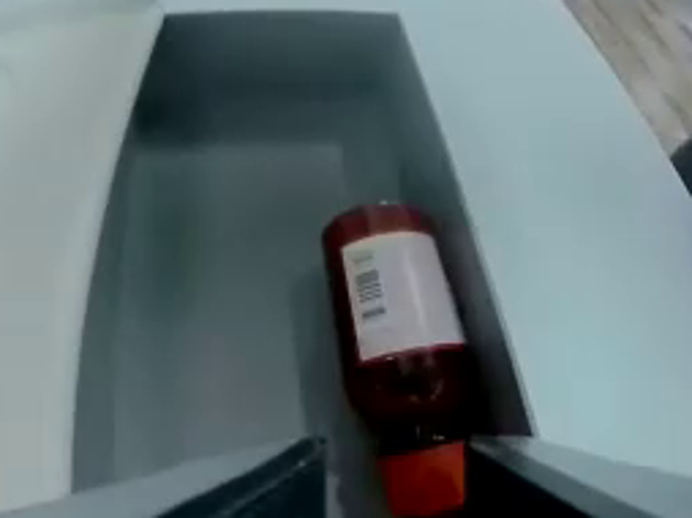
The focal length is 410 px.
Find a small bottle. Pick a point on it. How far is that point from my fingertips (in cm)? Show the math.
Where the fingertips would meet: at (424, 428), depth ≈ 11.0 cm
Small bottle: at (401, 336), depth ≈ 13.0 cm
Forward = object depth - fingertip depth = 13.0 - 11.0 = 2.0 cm
Right of the fingertips ≈ -0.6 cm
Down from the fingertips ≈ -2.2 cm
Straight-line distance = sqrt(forward^2 + right^2 + down^2) = sqrt(2.0^2 + (-0.6)^2 + (-2.2)^2) = 3.0 cm
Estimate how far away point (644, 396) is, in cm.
17.3
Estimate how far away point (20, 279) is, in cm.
9.6
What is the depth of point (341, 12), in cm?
18.7
